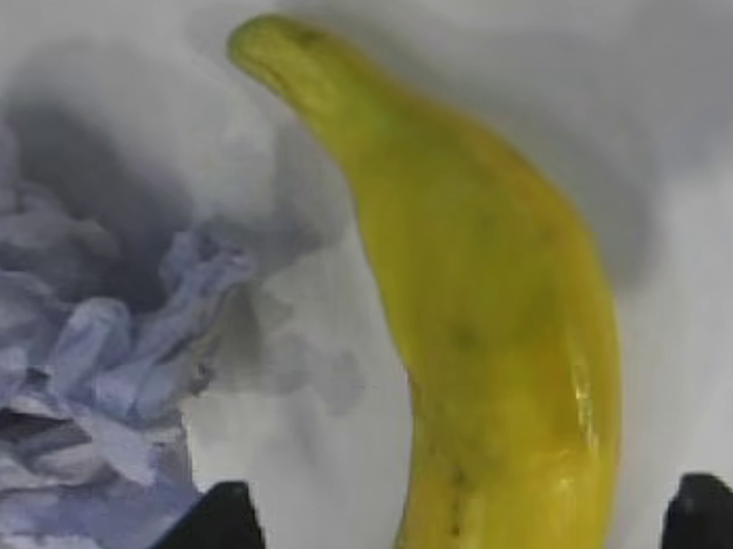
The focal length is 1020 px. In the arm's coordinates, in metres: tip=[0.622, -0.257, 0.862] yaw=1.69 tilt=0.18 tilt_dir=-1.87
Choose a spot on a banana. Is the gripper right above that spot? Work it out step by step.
Banana: at (481, 253)
Going straight down, the gripper lands at: (482, 396)
Gap right in the picture ≈ -0.001 m
Gap up in the picture ≈ 0.019 m
Picture right, in the arm's axes = (cos(yaw), sin(yaw)) = (cos(1.69), sin(1.69)) = (-0.119, 0.993)
Picture up, in the arm's axes = (-sin(yaw), cos(yaw)) = (-0.993, -0.119)
Move = gap right × picture right + gap up × picture up = -0.001 × (-0.119, 0.993) + 0.019 × (-0.993, -0.119) = (-0.019, -0.003) m
Goal = tip + move = (0.622, -0.257) + (-0.019, -0.003) = (0.603, -0.260) m
Length of the move = √((-0.019)² + (-0.003)²) = 0.019 m
Lined up (within 0.02 m)? 0.019 < 0.02, so yes
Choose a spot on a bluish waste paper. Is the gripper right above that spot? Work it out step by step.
Bluish waste paper: at (15, 385)
Going straight down, the gripper lands at: (482, 396)
Gap right in the picture ≈ -0.070 m
Gap up in the picture ≈ -0.001 m
Picture right, in the arm's axes = (cos(yaw), sin(yaw)) = (cos(1.69), sin(1.69)) = (-0.119, 0.993)
Picture up, in the arm's axes = (-sin(yaw), cos(yaw)) = (-0.993, -0.119)
Move = gap right × picture right + gap up × picture up = -0.070 × (-0.119, 0.993) + (-0.001) × (-0.993, -0.119) = (0.009, -0.069) m
Goal = tip + move = (0.622, -0.257) + (0.009, -0.069) = (0.631, -0.326) m
Length of the move = √(0.009² + (-0.069)²) = 0.070 m
Lined up (within 0.02 m)? 0.070 ≥ 0.02, so no
